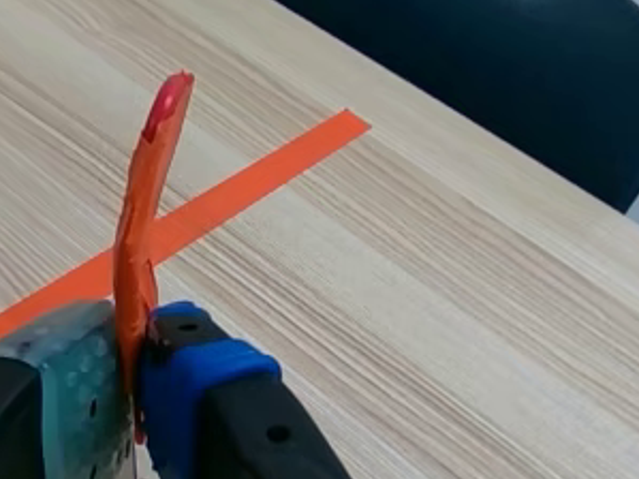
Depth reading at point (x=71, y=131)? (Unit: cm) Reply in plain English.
41.1 cm or so.

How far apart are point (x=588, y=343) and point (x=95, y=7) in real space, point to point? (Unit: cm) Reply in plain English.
Around 33.5 cm.

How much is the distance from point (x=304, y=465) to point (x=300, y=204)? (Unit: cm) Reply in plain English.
Just about 34.2 cm.

